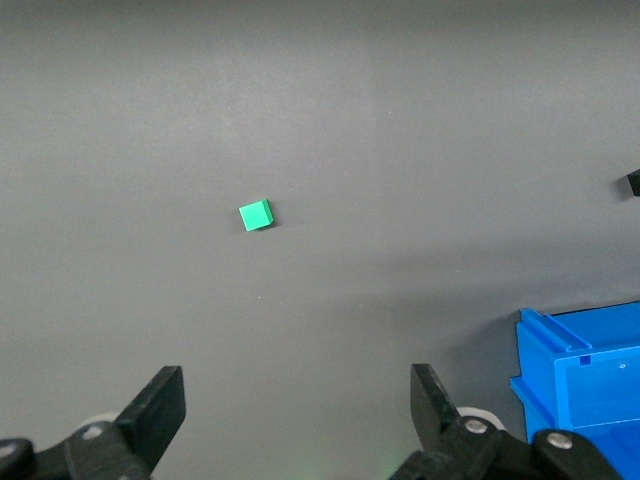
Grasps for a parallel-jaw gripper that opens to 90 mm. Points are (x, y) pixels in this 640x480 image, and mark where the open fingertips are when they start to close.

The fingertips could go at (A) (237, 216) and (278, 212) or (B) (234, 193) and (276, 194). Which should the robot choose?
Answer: A

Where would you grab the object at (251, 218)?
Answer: [[239, 221], [276, 207]]

